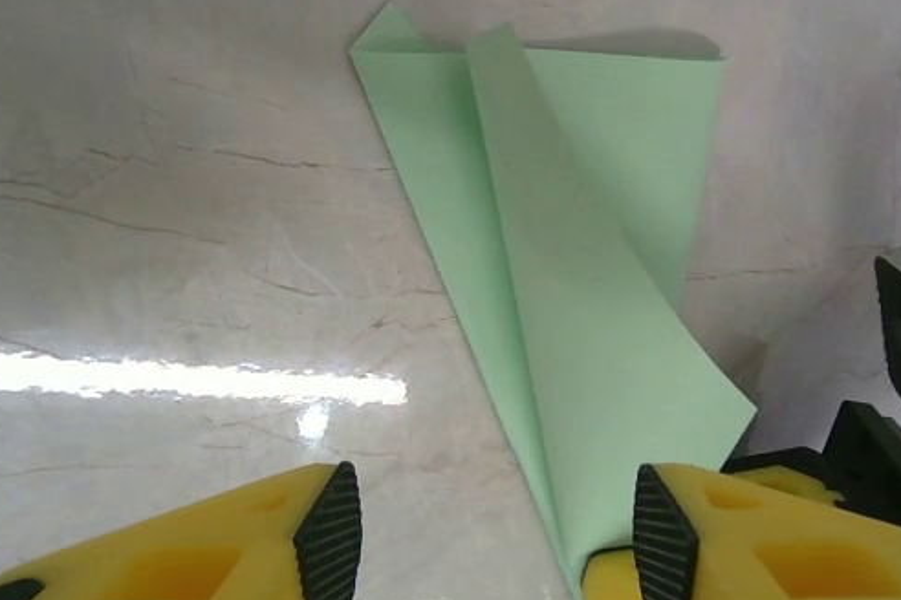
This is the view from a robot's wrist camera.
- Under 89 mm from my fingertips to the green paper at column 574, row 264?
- Yes
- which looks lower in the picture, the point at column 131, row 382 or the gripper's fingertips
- The gripper's fingertips
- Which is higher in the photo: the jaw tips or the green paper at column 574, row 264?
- The green paper at column 574, row 264
